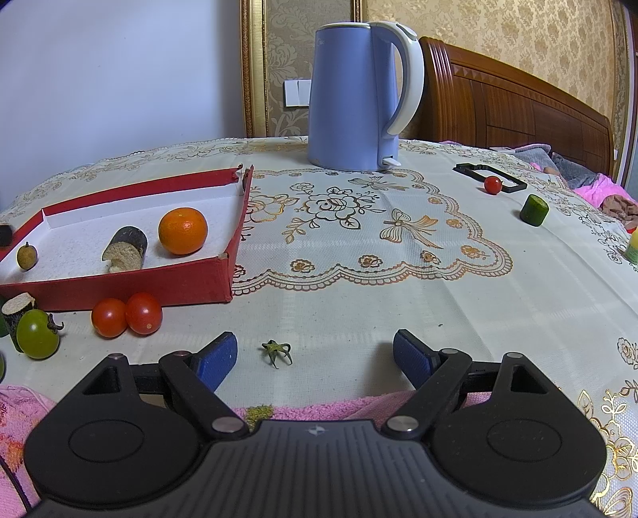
Q: Roughly how far is the tray located at column 132, row 285 from the small red tomato located at column 493, row 184 in the actual scene?
A: Just about 0.432 meters.
Q: Could you estimate how far the surface at column 136, row 310 is from the camera?
A: Approximately 0.155 meters.
Q: Report the depth value at the tray located at column 132, row 285.
A: Maybe 0.165 meters.
Q: Depth check: which is nearer the camera, the green stem located at column 276, row 352 or the blue kettle located at column 355, row 96?
A: The nearer one is the green stem.
